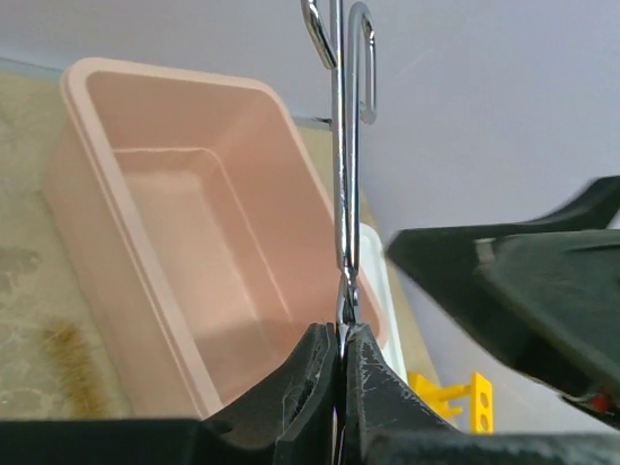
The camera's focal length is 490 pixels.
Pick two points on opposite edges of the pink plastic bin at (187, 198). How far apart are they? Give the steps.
Physical span: about 22.7 cm
Edges: (75, 267), (313, 167)
Span in the image = sqrt((313 - 75)^2 + (267 - 167)^2) = 258 px
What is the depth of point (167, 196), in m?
0.516
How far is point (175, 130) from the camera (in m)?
0.469
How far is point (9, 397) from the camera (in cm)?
34.7
